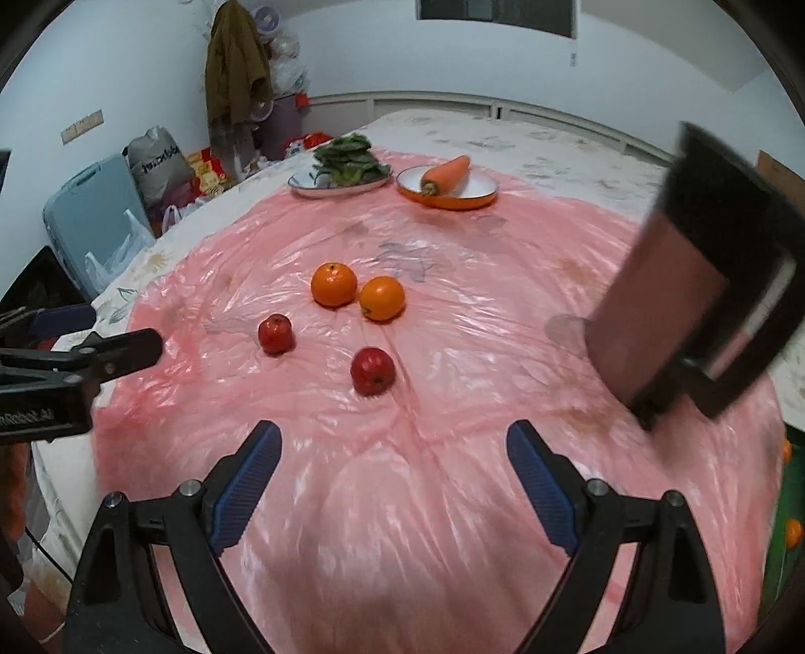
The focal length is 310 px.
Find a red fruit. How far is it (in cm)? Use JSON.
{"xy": [373, 371], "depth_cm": 21.7}
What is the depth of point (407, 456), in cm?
18.4
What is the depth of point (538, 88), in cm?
121.0
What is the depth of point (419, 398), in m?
0.21
